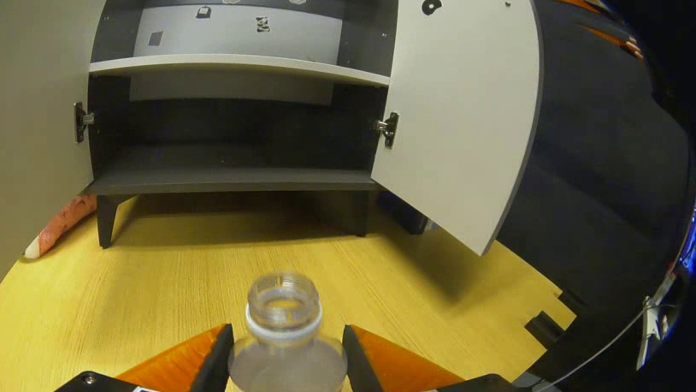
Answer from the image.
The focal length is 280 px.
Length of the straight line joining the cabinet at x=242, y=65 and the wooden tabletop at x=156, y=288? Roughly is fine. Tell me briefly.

Around 35 cm, point to point.

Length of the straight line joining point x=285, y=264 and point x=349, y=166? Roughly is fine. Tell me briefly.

Around 22 cm, point to point.

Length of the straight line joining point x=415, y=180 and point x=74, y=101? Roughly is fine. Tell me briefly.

Around 44 cm, point to point.

